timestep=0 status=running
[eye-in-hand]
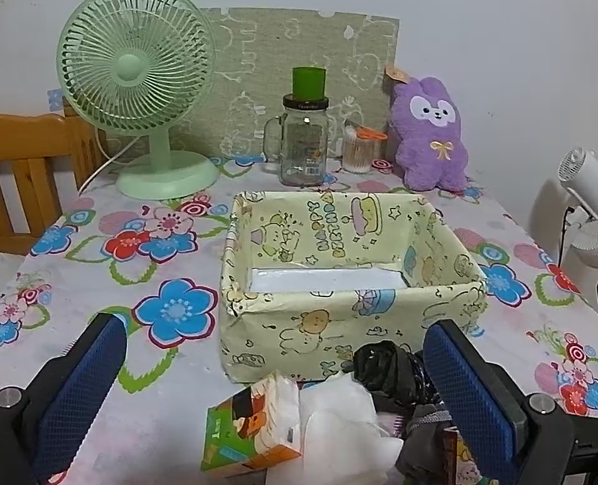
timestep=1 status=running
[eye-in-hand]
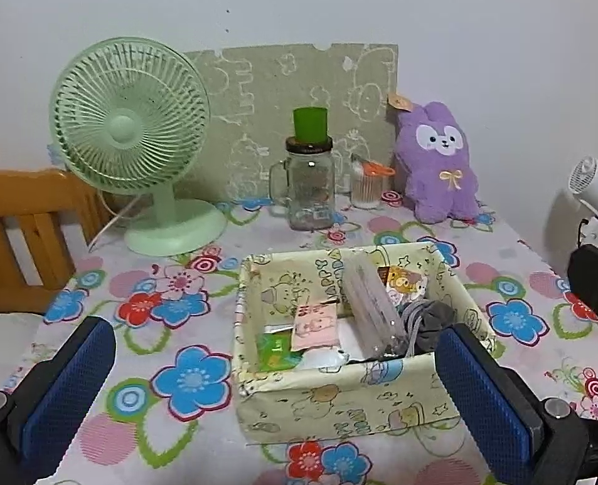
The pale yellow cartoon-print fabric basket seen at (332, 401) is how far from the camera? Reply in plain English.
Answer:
The distance from the camera to the pale yellow cartoon-print fabric basket seen at (332, 401) is 25.7 centimeters.
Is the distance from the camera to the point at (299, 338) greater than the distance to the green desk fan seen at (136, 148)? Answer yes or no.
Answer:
no
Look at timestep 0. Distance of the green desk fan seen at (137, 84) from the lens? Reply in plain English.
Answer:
Measured from the camera, the green desk fan seen at (137, 84) is 42.0 centimeters away.
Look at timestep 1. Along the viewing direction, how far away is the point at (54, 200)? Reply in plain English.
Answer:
The point at (54, 200) has a depth from the camera of 64.1 centimeters.
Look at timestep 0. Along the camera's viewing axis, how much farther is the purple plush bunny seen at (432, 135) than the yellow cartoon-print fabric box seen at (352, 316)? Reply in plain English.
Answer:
The front-to-back separation from the yellow cartoon-print fabric box seen at (352, 316) back to the purple plush bunny seen at (432, 135) is 35.0 centimeters.
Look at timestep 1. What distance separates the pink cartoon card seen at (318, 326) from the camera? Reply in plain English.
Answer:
Relative to the camera, the pink cartoon card seen at (318, 326) sits at a depth of 32.7 centimeters.
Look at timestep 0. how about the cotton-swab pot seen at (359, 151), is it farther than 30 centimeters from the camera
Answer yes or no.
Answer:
yes
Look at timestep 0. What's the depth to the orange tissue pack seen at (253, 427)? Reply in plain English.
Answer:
The distance from the camera to the orange tissue pack seen at (253, 427) is 21.2 centimeters.
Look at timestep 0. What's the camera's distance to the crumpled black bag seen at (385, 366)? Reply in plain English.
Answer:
Measured from the camera, the crumpled black bag seen at (385, 366) is 23.0 centimeters away.
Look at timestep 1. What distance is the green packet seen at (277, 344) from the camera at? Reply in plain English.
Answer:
Looking through the camera, the green packet seen at (277, 344) is about 34.0 centimeters away.
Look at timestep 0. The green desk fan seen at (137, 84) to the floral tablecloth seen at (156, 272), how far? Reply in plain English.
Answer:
The green desk fan seen at (137, 84) and the floral tablecloth seen at (156, 272) sit about 23.4 centimeters from each other.
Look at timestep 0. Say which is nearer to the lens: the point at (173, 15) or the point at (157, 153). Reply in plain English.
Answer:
From the camera's viewpoint, the closer of the point at (173, 15) and the point at (157, 153) is the point at (173, 15).
